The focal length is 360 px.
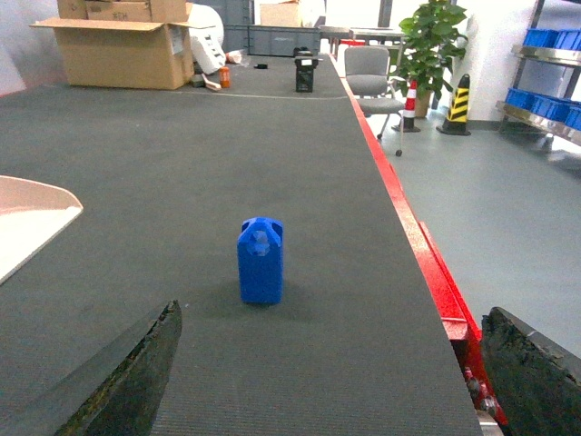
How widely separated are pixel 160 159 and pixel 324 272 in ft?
1.762

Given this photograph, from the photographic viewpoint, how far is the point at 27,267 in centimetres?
45.8

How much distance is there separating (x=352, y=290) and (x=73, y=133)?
2.960ft

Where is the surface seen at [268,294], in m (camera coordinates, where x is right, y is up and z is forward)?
(-0.032, -0.077, 0.406)

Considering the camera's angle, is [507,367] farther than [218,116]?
No

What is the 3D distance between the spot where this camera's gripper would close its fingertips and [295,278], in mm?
356

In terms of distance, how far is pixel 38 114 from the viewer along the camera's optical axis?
3.595 ft

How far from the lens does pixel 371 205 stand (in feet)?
2.127

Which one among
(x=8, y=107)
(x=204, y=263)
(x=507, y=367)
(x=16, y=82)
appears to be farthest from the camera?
(x=16, y=82)

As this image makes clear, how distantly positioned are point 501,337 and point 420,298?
1.170ft

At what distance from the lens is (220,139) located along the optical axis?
953 mm

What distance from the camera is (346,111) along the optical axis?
125.9cm

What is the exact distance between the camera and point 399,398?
1.034ft

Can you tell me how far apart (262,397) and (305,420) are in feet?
0.138

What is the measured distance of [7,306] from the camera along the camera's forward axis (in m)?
0.398

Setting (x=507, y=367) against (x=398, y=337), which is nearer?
(x=507, y=367)

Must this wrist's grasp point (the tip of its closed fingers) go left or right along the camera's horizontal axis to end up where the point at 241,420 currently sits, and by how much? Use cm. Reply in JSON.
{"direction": "left", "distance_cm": 5.5}

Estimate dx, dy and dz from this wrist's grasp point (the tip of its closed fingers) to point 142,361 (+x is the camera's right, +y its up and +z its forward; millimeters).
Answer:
(-42, -6, -24)

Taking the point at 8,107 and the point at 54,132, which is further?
the point at 8,107

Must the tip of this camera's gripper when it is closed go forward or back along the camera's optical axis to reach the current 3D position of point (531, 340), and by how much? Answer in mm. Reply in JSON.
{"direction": "back", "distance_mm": 20}

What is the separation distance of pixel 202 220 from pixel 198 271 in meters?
0.139

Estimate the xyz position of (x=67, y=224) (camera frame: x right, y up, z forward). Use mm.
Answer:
(-351, 2, 550)

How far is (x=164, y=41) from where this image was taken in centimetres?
140.5

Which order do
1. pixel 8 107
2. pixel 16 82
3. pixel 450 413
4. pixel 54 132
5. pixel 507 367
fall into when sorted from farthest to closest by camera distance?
pixel 16 82 → pixel 8 107 → pixel 54 132 → pixel 450 413 → pixel 507 367

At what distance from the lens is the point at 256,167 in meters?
0.796

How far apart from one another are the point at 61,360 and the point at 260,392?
0.636ft

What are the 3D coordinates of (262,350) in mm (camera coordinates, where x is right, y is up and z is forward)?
(-34, -122, 357)
